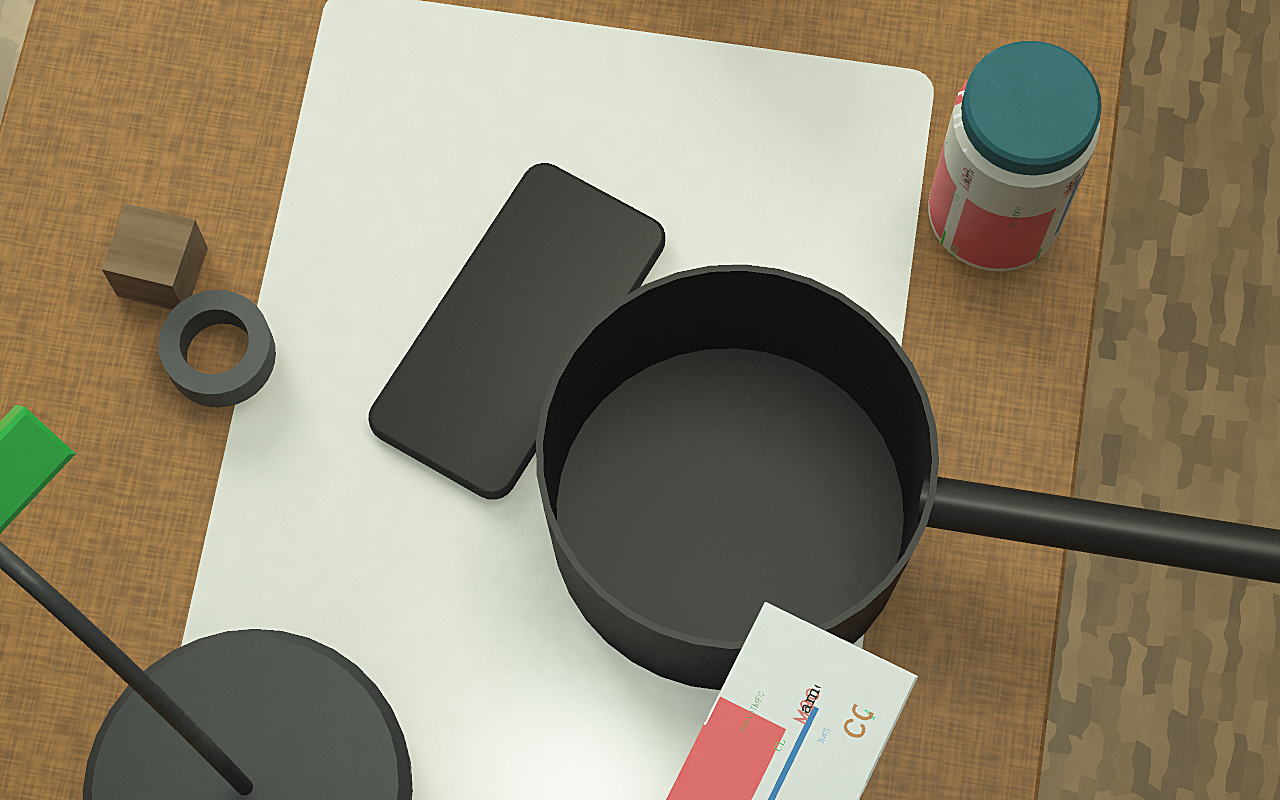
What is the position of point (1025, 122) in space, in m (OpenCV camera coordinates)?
(0.165, -0.119, 1.023)

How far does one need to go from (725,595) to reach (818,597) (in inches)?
1.65

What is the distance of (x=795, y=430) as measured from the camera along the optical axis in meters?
1.10

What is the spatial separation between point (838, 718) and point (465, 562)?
11.48 inches

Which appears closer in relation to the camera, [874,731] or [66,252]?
[874,731]

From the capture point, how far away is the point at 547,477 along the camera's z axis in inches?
40.44

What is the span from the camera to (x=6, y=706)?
3.501 feet

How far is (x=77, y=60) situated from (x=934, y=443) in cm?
47.1

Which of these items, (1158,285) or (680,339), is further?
(1158,285)

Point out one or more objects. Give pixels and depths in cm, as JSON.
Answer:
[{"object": "cube", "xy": [154, 257], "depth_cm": 110.0}, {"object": "jar", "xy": [1014, 155], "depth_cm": 101.8}]

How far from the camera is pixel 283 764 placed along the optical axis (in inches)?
40.90

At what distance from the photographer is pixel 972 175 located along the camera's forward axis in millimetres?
1047

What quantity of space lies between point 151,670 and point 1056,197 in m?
0.45

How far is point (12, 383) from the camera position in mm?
1116

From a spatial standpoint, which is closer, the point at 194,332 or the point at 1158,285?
the point at 194,332

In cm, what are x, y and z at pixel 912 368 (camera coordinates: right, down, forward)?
(11.6, -1.3, 101.6)

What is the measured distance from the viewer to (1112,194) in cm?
201.9

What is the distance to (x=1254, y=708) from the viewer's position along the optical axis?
187.7 cm
